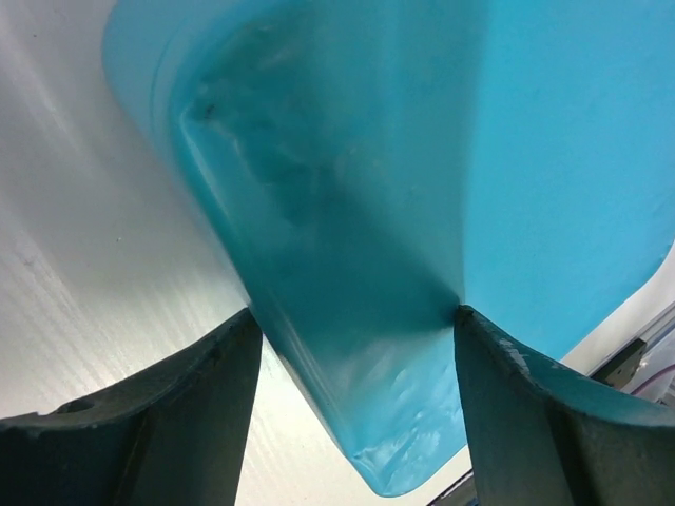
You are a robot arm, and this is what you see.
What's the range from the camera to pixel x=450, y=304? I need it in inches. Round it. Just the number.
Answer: 6
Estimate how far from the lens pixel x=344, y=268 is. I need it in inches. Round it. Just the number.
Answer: 5
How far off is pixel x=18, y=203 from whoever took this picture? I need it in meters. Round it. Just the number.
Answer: 0.12
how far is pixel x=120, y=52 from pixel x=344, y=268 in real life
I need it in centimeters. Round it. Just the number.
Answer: 8
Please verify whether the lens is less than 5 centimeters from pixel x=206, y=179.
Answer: nope
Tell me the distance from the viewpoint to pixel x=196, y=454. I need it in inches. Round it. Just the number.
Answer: 4
